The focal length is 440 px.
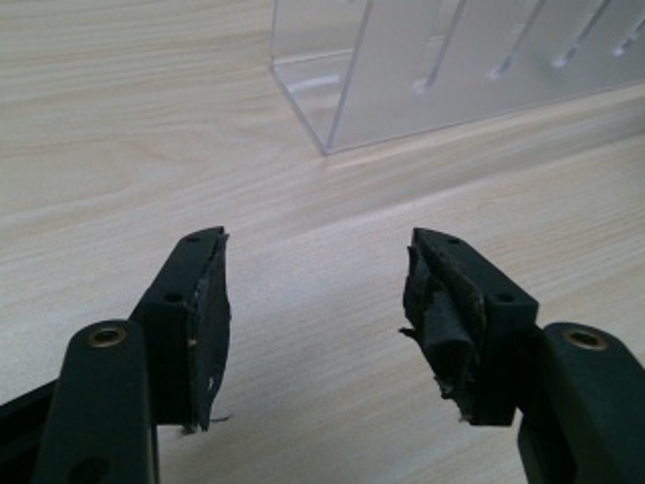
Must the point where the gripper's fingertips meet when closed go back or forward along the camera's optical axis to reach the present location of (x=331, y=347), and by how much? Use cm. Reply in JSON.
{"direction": "forward", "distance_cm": 3.6}

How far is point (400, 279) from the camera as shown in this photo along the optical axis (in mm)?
170

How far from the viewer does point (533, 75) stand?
217mm

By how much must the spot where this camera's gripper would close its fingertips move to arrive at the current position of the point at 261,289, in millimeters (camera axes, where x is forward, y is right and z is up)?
(43, -21, -9)

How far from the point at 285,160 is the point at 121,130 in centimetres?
7.3

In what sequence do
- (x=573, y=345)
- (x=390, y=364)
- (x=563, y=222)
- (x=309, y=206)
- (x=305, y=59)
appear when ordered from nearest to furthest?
1. (x=573, y=345)
2. (x=390, y=364)
3. (x=309, y=206)
4. (x=563, y=222)
5. (x=305, y=59)

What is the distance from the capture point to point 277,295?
0.512ft

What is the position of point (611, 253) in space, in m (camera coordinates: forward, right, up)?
(0.198, 0.123, -0.005)

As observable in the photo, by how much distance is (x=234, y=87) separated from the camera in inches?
8.36

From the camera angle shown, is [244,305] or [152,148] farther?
[152,148]

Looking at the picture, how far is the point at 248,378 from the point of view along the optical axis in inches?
5.45

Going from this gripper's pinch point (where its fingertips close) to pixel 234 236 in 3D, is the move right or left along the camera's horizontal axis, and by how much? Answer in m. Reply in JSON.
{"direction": "left", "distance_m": 0.033}

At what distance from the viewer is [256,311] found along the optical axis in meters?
0.152

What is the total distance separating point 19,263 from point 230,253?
74 mm

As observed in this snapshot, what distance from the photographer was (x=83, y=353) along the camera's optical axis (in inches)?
2.49

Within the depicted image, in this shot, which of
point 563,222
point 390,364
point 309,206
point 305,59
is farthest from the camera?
point 305,59

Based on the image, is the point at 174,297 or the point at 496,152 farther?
the point at 496,152

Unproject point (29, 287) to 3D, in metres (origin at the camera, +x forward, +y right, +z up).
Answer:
(0.139, -0.100, -0.015)

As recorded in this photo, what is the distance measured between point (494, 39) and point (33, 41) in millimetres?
216

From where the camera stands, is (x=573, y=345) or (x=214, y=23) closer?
(x=573, y=345)

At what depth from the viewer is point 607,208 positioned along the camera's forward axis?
21.2 cm

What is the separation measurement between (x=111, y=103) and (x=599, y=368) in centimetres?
20.2

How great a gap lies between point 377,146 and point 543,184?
7.9cm

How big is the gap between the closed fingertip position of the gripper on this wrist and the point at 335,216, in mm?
69

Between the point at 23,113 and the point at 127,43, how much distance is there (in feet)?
0.219

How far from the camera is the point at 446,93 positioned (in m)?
0.199

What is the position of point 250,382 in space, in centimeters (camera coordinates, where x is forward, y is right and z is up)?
(13.8, -2.3, -4.5)
